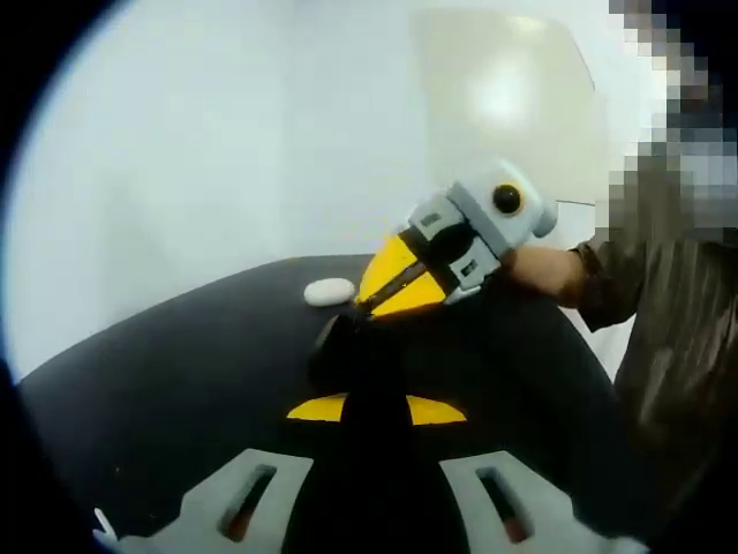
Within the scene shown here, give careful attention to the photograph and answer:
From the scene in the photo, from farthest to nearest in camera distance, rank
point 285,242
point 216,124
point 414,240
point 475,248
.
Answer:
point 285,242
point 216,124
point 475,248
point 414,240

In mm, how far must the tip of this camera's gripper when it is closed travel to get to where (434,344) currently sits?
81

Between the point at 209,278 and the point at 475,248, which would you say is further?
the point at 209,278

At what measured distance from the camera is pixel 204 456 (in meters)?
0.079

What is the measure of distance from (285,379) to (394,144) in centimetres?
63.1

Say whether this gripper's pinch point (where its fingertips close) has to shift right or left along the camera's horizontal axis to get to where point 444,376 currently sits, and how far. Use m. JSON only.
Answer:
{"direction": "right", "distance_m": 0.047}

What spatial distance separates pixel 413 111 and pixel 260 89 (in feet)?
1.712

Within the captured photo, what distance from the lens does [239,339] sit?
0.216 meters

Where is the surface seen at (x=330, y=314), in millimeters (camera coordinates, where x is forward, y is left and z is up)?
(269, 51, -35)

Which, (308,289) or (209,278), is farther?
(209,278)

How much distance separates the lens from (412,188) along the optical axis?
614 millimetres

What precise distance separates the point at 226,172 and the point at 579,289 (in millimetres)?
810

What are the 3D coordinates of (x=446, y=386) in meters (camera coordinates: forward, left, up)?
(0.137, -0.044, -0.063)

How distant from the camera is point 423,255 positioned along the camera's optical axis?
160 millimetres

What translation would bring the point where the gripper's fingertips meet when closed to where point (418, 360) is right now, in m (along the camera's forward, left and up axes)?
(0.045, -0.033, -0.006)

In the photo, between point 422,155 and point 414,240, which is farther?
point 422,155

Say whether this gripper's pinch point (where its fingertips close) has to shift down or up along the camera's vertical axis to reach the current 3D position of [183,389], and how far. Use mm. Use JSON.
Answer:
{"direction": "down", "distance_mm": 31}

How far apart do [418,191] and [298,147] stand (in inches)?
16.35

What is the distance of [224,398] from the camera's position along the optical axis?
129 millimetres

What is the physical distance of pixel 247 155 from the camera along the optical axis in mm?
586

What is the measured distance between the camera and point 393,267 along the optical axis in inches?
5.62

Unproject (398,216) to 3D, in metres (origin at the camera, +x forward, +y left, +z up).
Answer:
(0.650, -0.062, 0.183)

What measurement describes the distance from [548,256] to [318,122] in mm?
715

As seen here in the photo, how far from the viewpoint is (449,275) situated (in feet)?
0.532

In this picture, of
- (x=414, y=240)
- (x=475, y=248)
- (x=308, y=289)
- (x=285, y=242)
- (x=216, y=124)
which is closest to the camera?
(x=414, y=240)

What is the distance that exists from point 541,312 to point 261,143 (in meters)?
0.826

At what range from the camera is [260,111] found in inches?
22.98
